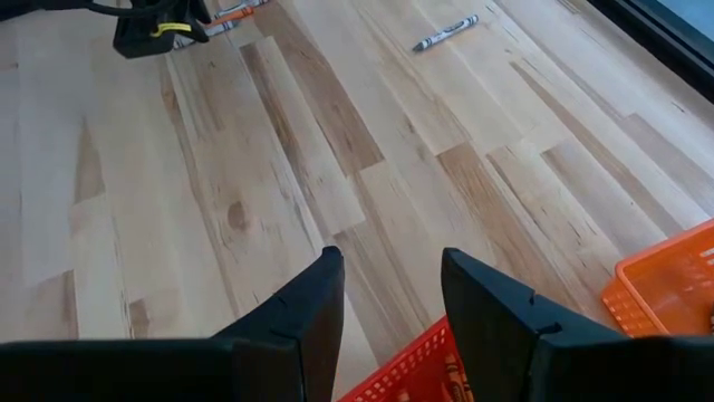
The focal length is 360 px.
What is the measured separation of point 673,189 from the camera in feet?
1.056

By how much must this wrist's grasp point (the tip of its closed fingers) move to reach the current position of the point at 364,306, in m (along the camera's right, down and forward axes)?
(-0.011, 0.069, 0.188)

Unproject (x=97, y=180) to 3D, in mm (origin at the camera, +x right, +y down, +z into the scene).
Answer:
(-278, -21, 372)

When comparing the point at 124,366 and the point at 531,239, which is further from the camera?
the point at 531,239

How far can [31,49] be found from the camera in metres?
0.468

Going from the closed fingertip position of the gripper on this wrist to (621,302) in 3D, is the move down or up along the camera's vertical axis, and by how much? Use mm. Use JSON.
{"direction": "down", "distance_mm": 54}

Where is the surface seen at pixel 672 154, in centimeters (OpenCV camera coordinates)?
(29.1, -4.3, 33.7)

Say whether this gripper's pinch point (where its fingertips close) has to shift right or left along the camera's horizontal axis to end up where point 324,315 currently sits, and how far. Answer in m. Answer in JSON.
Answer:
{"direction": "left", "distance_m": 0.019}

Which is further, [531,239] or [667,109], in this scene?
[667,109]

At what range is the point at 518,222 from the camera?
1.048 ft

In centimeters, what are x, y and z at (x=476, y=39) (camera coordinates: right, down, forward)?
(13.2, -18.8, 42.0)

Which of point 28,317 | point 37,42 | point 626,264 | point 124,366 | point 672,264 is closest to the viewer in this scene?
point 124,366

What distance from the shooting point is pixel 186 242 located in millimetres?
334

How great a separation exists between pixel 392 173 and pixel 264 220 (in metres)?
0.129

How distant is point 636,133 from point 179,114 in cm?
47.9

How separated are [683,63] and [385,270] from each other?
0.378 meters

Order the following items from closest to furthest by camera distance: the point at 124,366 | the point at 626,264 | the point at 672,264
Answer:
the point at 124,366
the point at 626,264
the point at 672,264

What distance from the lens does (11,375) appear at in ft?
0.113

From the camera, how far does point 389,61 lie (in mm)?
414

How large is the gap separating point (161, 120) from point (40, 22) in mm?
281

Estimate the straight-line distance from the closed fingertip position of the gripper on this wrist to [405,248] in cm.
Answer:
21.0

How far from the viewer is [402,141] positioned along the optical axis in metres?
0.366

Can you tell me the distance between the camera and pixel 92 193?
0.365 m

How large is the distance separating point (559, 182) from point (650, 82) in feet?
0.546

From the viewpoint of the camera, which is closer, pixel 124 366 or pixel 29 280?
pixel 124 366

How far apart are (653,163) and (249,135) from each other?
39.7 cm

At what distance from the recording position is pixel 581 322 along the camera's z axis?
0.063 m
